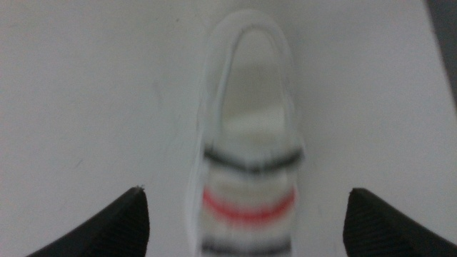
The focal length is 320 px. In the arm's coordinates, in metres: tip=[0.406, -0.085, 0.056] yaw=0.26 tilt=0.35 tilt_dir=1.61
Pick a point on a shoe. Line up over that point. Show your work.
Shoe: pixel (248, 164)
Going straight down, the gripper lands at: (234, 196)
Gap right in the image: about 0.008 m
Gap up in the image: about 0.014 m
Image right, in the arm's axes = (cos(yaw), sin(yaw)) = (cos(0.26), sin(0.26)) = (0.966, 0.257)
Image up, in the arm's axes = (-sin(yaw), cos(yaw)) = (-0.257, 0.966)
Move = gap right * image right + gap up * image up = 0.008 * (0.966, 0.257) + 0.014 * (-0.257, 0.966) = (0.004, 0.016) m
Goal = tip + move = (0.406, -0.085) + (0.004, 0.016) = (0.410, -0.069) m
Distance to move = sqrt(0.004^2 + 0.016^2) = 0.016 m
Already lined up (within 0.02 m)? 0.016 < 0.02, so yes
